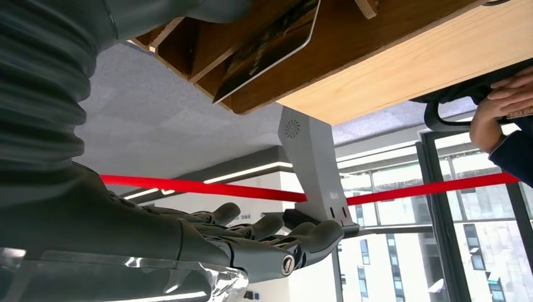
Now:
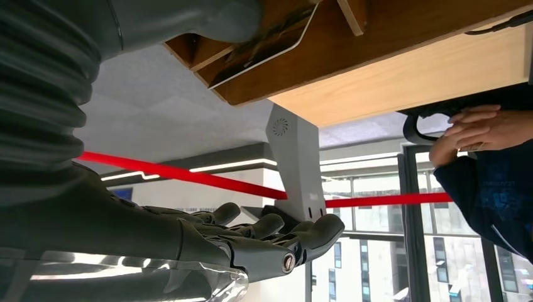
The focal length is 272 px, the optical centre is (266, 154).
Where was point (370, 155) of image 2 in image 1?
[387, 146]
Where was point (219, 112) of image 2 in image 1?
[229, 121]
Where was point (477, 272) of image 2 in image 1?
[516, 257]
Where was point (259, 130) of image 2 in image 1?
[272, 134]
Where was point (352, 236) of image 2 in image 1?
[377, 231]
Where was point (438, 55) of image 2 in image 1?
[453, 33]
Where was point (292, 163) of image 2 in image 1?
[308, 164]
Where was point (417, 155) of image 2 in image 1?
[436, 141]
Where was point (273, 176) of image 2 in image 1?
[290, 178]
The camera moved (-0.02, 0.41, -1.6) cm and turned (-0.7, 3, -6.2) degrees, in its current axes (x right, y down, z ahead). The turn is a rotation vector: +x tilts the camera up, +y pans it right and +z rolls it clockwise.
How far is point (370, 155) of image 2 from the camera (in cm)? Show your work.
In image 1: (387, 146)
Lens distortion: small
With the camera's turn undone = (387, 146) rotated by (0.7, -3, 6.2) degrees = (371, 155)
Disparity in x = 371 - 370 = 1 px, too small to triangulate
Estimated depth ~ 366.1 cm
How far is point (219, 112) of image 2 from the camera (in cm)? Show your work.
In image 1: (229, 121)
Lens distortion: small
With the camera's turn undone = (229, 121) rotated by (0.7, -3, 6.2) degrees = (218, 113)
Disparity in x = 218 - 219 = -1 px, too small to triangulate
Estimated depth ~ 268.4 cm
